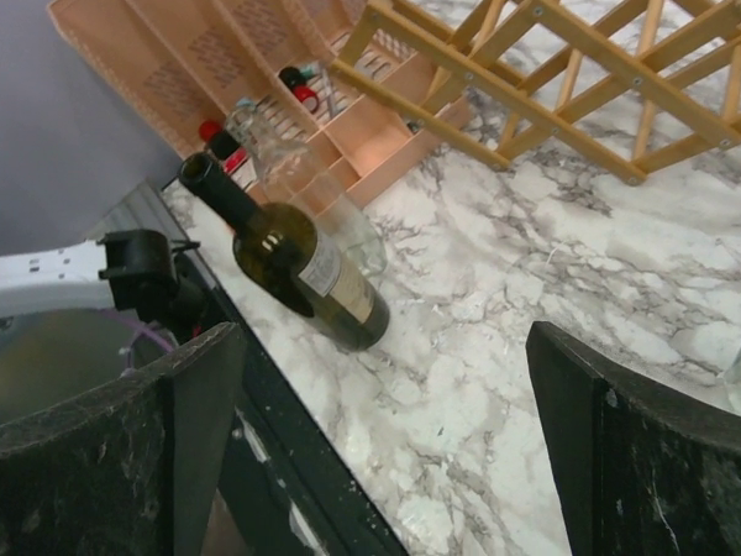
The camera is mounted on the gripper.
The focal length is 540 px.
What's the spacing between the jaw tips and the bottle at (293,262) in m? Distance is 0.306 m.
